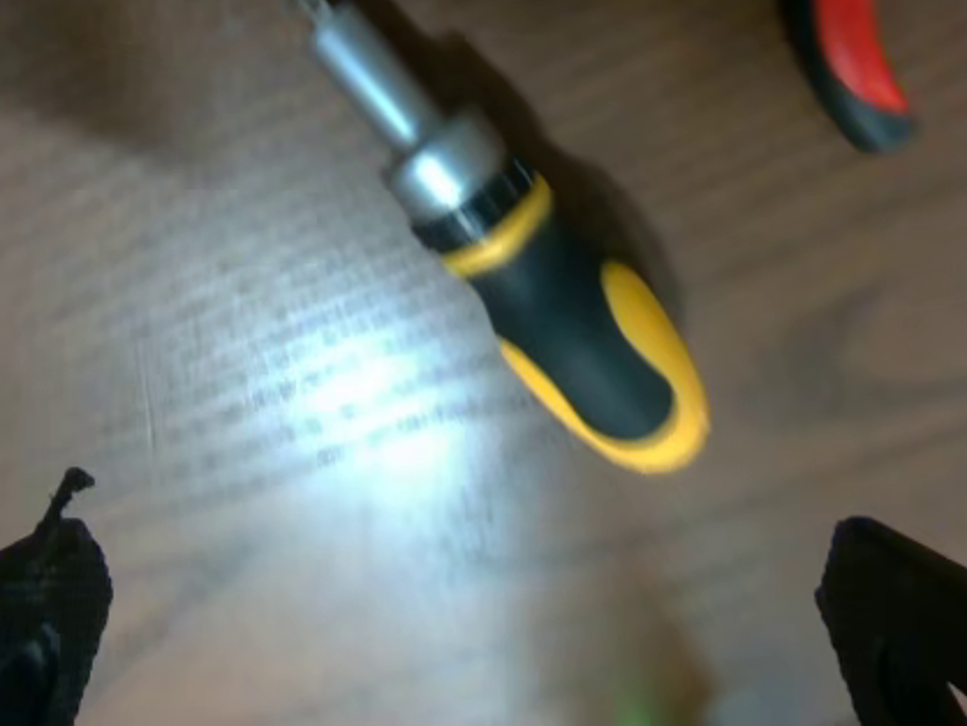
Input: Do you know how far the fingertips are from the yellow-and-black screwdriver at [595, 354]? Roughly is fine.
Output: around 6 centimetres
